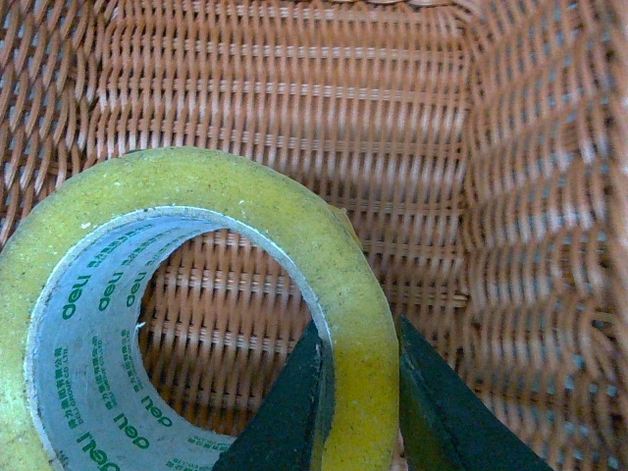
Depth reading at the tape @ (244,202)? About 89mm from the camera.
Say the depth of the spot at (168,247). Somewhere near 135mm.
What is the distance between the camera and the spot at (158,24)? It's roughly 180mm from the lens.
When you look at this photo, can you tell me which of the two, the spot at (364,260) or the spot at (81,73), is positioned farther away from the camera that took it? I'd go with the spot at (81,73).
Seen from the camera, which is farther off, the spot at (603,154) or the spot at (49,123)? The spot at (49,123) lies farther out.
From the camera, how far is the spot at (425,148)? The camera is 167mm from the spot at (425,148).
